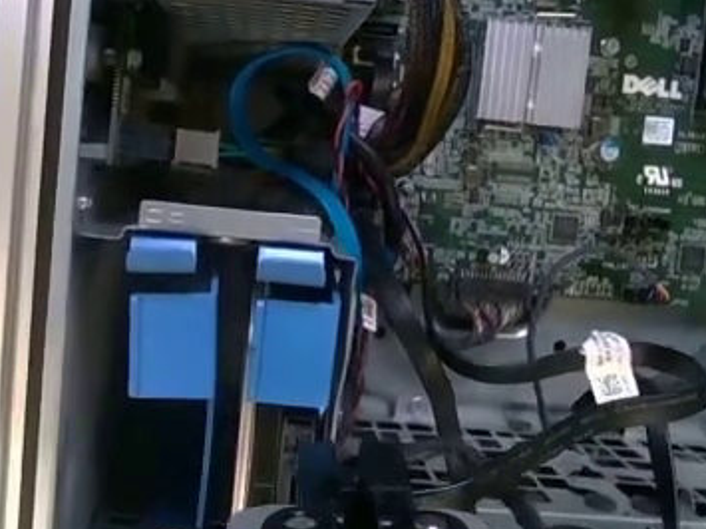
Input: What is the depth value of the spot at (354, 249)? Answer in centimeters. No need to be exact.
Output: 24 centimeters
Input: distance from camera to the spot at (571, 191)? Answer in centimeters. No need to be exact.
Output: 34 centimeters
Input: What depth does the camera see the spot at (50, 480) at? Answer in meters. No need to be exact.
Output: 0.18 meters
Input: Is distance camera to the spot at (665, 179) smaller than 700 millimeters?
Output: Yes
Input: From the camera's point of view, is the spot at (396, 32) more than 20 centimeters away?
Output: Yes
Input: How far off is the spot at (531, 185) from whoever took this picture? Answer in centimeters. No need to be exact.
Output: 34 centimeters
